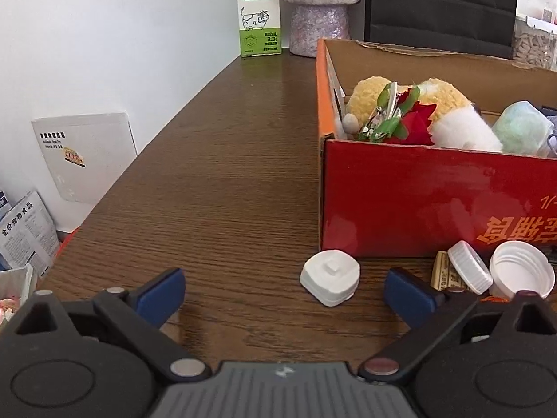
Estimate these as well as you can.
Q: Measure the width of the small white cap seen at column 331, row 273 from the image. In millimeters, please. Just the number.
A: 28
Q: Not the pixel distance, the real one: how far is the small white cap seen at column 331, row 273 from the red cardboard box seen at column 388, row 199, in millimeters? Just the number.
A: 45
